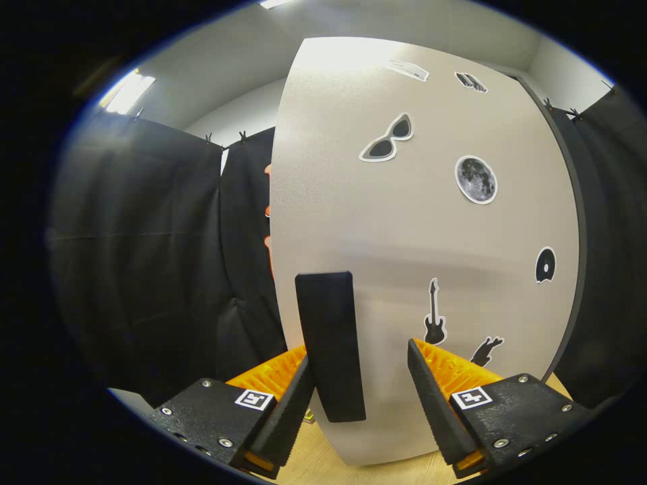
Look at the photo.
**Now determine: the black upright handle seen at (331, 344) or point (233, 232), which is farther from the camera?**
Point (233, 232).

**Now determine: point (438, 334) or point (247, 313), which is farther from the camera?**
Point (247, 313).

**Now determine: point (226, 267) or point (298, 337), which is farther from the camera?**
Point (226, 267).

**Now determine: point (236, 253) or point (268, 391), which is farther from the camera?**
Point (236, 253).

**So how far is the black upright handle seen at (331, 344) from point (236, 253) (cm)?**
Around 99.5cm.

